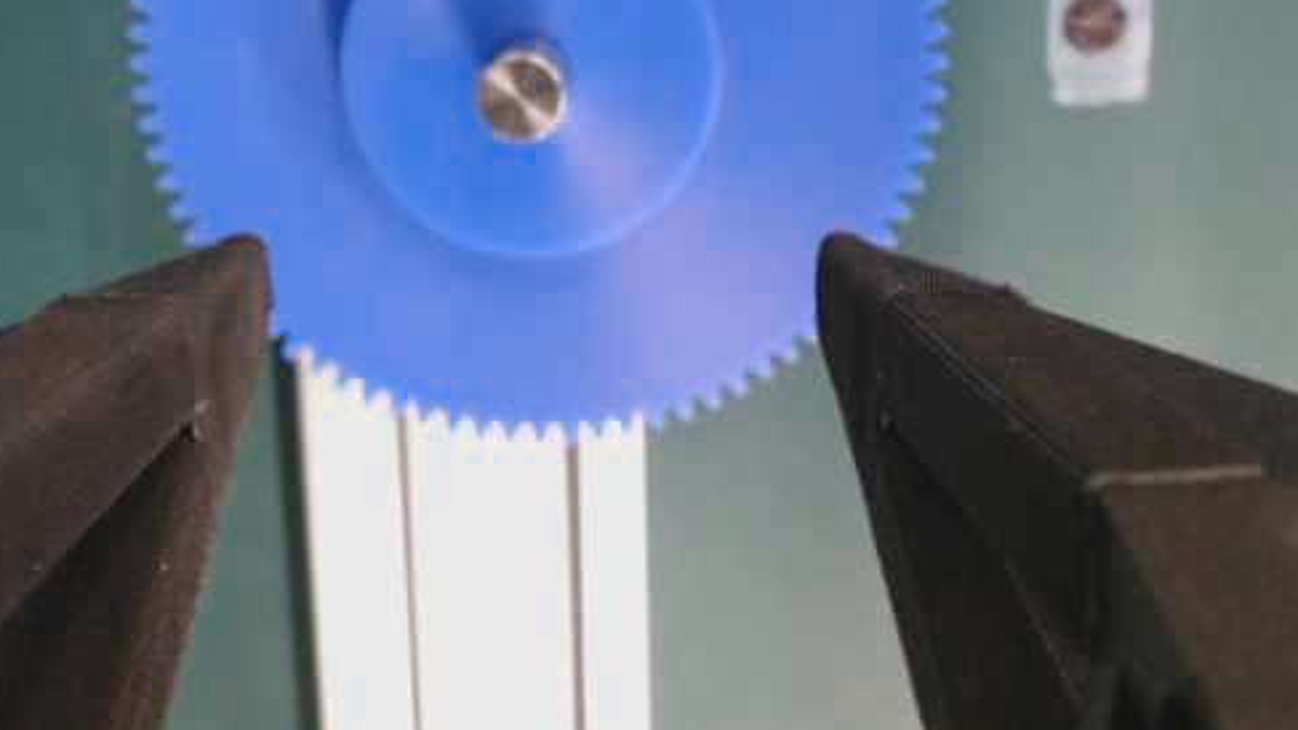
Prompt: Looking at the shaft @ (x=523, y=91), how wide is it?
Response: I'd say 0.012 m.

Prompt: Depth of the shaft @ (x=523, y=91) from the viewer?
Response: About 0.231 m from the camera.

